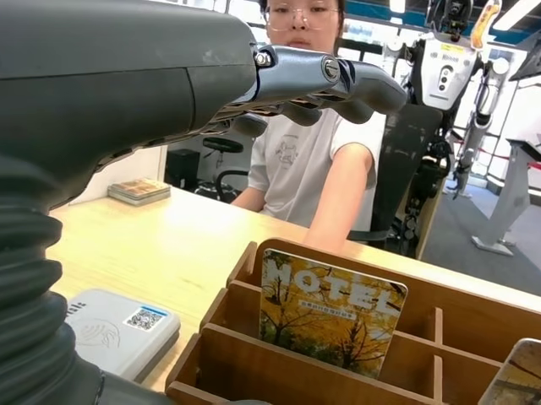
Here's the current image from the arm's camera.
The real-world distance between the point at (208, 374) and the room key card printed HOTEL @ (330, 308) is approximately 63 mm.
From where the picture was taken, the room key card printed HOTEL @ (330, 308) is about 139 mm away.
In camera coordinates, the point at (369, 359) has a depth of 145 mm.
